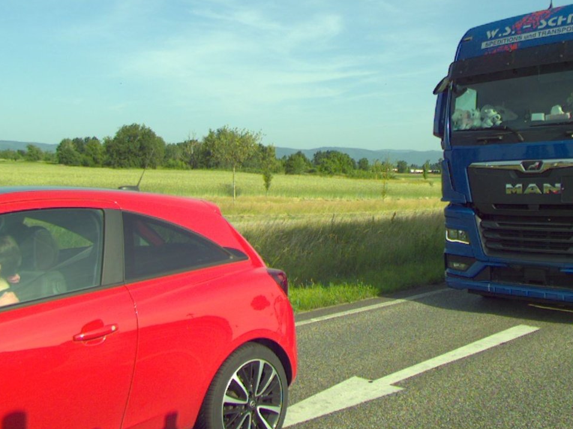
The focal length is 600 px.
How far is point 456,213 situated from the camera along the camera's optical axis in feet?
26.1

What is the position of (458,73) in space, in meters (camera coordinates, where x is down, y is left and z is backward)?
(-1.76, -2.20, -7.92)

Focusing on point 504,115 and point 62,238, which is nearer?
point 62,238

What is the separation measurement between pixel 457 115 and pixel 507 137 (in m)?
0.77

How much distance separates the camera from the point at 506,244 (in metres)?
7.49

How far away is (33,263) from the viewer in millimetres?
3724

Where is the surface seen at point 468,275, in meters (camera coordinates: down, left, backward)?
(0.73, -2.27, -7.85)

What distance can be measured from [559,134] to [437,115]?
168 cm

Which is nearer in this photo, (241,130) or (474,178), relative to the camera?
(474,178)

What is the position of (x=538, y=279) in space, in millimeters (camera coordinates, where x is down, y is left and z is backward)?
(738, -2994, -7540)

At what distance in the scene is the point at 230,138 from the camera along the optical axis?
32.8 m

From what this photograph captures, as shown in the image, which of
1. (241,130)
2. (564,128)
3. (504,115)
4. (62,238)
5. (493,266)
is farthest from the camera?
(241,130)

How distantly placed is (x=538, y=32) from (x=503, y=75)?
62.6 inches

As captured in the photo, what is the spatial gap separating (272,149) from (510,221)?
42561mm

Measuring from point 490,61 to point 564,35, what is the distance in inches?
34.0

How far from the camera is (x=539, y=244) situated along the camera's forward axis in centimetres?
730

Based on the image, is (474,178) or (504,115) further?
(504,115)

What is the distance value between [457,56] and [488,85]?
939 mm

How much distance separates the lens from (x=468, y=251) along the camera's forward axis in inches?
308

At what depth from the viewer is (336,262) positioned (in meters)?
11.5

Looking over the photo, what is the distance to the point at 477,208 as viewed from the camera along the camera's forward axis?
327 inches

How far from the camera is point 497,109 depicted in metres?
8.59

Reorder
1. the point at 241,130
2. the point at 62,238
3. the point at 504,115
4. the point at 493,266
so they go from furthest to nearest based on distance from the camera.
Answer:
the point at 241,130 > the point at 504,115 > the point at 493,266 > the point at 62,238
